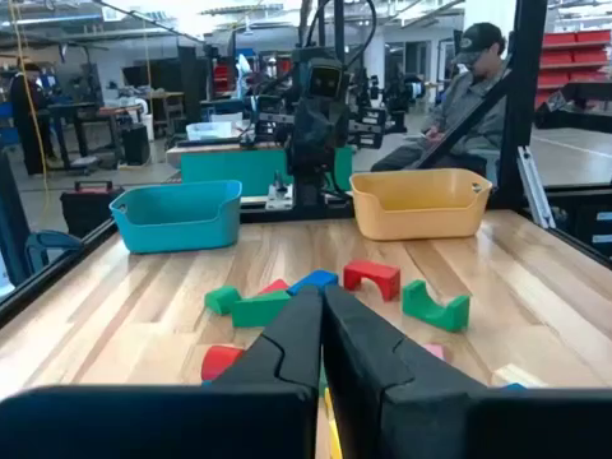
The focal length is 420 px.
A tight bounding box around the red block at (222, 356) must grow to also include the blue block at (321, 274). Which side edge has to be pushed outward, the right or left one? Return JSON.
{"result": "right"}
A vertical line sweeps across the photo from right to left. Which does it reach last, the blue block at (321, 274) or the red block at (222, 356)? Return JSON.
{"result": "the red block"}
